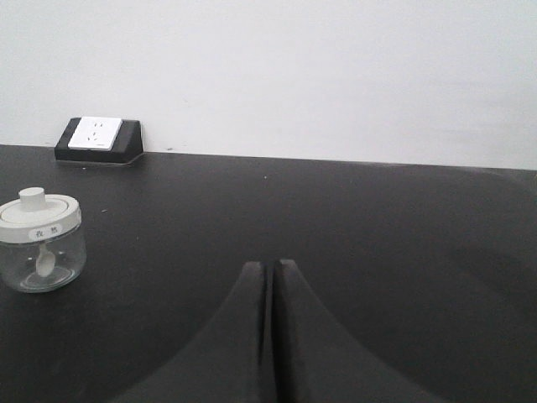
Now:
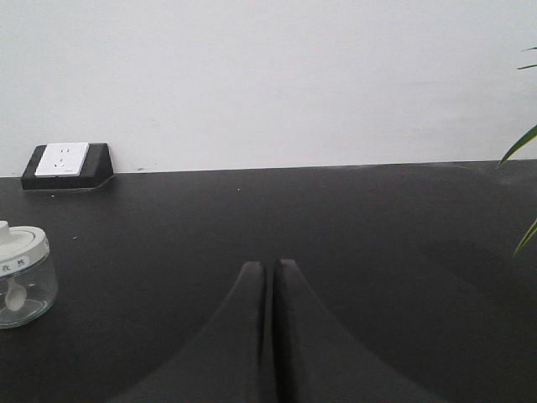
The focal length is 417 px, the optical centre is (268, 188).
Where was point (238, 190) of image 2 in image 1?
[265, 178]
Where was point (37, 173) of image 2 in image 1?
[70, 144]
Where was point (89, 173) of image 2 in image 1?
[120, 149]
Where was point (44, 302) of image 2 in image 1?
[72, 271]
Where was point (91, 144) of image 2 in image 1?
[123, 121]
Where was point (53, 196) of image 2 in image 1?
[84, 168]
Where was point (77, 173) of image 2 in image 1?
[109, 148]
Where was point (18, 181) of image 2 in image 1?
[52, 151]
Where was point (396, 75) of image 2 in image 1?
[437, 74]
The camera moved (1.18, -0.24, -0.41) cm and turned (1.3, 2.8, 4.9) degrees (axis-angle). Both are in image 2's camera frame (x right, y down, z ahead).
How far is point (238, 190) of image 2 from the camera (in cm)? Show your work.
Same point in image 1: (265, 178)
Lens distortion: small
Without the rotation = (265, 178) rotated by (-1.3, -2.8, -4.9) degrees = (244, 189)
Shift in x = 244 − 238 = 6 px, too small to triangulate
Depth ≈ 77.9 cm
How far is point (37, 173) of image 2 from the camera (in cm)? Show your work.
Same point in image 1: (70, 144)
Lens distortion: small
Without the rotation = (70, 144) rotated by (-1.3, -2.8, -4.9) degrees = (42, 171)
Shift in x = 42 − 37 = 5 px, too small to triangulate
Depth ≈ 82.4 cm
